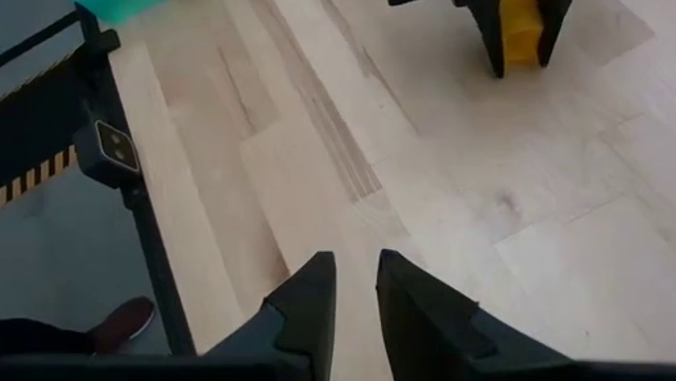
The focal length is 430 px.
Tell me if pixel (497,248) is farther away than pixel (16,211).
No

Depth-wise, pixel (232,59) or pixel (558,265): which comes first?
Pixel (558,265)

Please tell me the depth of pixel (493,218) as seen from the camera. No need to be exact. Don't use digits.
Twelve inches

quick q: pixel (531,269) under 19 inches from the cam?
Yes

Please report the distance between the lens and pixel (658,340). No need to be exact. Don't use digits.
Ten inches

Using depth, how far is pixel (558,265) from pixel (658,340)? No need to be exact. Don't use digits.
Three inches

